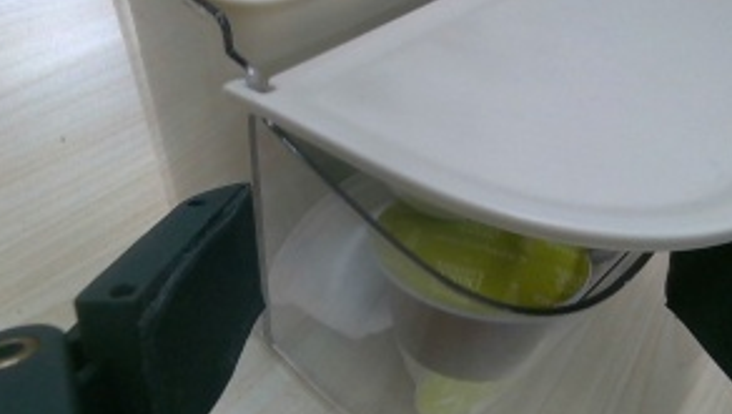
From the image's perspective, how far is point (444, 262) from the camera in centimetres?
12.5

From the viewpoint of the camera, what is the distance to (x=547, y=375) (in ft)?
0.69

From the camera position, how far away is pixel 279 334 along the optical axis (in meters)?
0.19

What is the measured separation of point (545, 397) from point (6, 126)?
251mm

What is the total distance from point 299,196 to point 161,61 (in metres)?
0.05

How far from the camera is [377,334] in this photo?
0.553 feet

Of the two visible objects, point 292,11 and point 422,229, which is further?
point 422,229

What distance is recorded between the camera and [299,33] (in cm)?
11.2

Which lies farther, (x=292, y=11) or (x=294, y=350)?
(x=294, y=350)

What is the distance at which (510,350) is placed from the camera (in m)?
0.12

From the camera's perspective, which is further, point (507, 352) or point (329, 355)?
point (329, 355)

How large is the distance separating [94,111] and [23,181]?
4.5cm

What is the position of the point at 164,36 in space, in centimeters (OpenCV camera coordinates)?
(-4.4, -3.8, 12.2)

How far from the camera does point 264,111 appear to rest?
3.66 inches

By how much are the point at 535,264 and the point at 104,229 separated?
0.567 feet

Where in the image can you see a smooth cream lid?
(617,91)

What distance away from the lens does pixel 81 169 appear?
0.24 metres

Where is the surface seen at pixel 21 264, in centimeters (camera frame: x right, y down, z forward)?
(-12.5, 2.1, 21.0)
